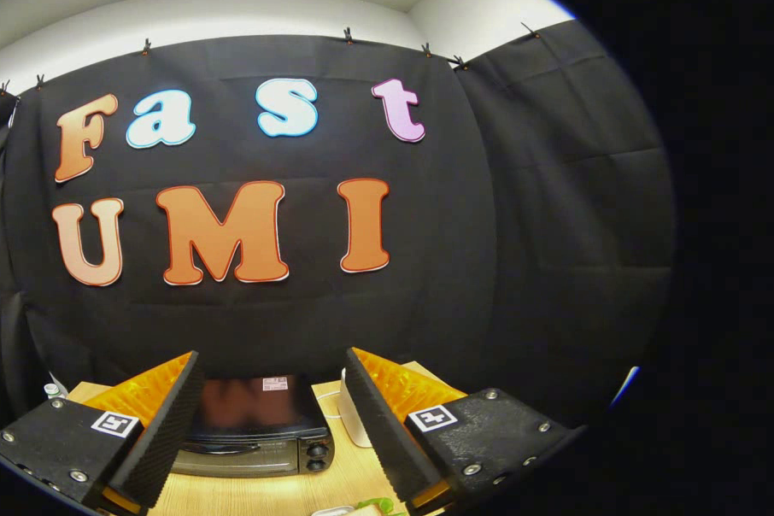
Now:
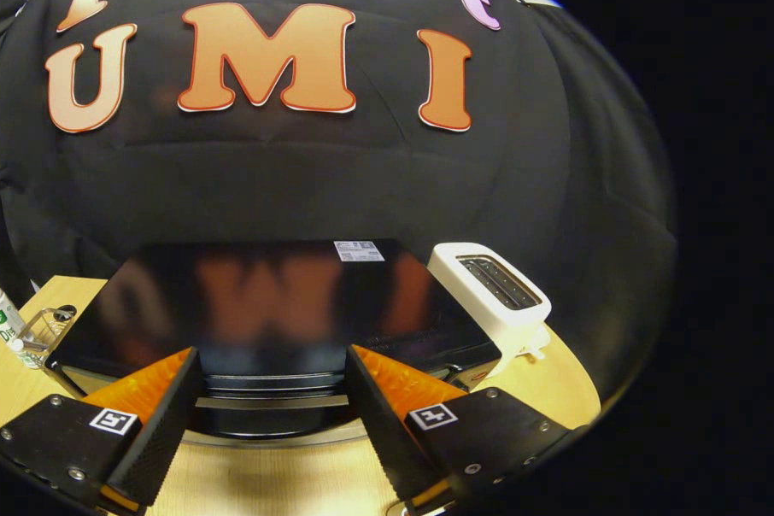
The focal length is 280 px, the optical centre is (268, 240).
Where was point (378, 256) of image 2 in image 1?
[285, 386]
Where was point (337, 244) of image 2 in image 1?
[264, 380]
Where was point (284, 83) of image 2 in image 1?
[236, 262]
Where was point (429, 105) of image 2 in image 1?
[349, 256]
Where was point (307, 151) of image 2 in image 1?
[257, 308]
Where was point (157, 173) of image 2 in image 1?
[154, 323]
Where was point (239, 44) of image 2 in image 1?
[200, 231]
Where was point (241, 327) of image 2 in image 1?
[206, 426]
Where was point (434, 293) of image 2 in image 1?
[305, 410]
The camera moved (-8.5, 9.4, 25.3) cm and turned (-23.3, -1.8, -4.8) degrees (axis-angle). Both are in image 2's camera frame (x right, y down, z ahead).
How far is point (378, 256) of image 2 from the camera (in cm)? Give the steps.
In image 1: (285, 386)
Lens distortion: too large to triangulate
Depth ≈ 26.2 cm
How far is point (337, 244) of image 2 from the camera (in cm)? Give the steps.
In image 1: (264, 380)
Lens distortion: too large to triangulate
Depth ≈ 28.8 cm
